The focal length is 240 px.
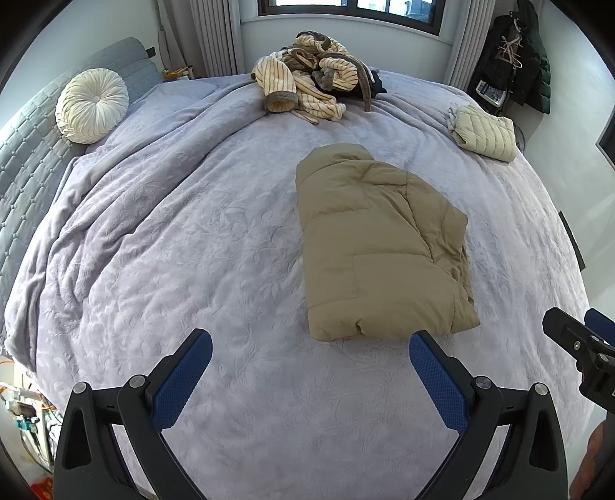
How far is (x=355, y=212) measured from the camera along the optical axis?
0.33 m

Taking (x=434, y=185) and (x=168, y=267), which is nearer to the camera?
(x=168, y=267)

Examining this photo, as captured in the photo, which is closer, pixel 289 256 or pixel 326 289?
pixel 326 289

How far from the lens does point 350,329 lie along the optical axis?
0.29m

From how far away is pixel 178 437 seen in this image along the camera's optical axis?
0.26 meters

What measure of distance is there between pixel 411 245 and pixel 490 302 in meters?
0.26

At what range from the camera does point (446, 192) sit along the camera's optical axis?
1.682 feet

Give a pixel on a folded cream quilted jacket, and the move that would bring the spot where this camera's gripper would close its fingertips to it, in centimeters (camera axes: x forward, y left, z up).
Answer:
(484, 132), offset (42.5, -60.4, 47.8)

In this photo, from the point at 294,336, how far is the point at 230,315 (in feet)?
0.37

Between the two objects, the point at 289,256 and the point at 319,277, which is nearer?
the point at 319,277

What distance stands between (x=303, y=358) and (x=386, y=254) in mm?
198

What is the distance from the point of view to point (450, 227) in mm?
335

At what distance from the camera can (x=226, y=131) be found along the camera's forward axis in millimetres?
598

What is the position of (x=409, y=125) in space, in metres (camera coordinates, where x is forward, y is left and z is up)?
(0.671, -0.347, 0.473)

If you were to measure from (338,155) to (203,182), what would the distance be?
356 millimetres

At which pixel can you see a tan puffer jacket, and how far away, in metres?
[377, 246], 0.306 metres

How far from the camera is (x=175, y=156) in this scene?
1.645ft

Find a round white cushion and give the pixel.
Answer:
[92, 104]

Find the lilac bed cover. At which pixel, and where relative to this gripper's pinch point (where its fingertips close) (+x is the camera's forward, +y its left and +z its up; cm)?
[172, 250], offset (31.4, 29.1, 5.9)

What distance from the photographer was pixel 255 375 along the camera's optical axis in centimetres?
32.8

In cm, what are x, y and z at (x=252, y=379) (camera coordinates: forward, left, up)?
(32.5, 8.8, -18.1)
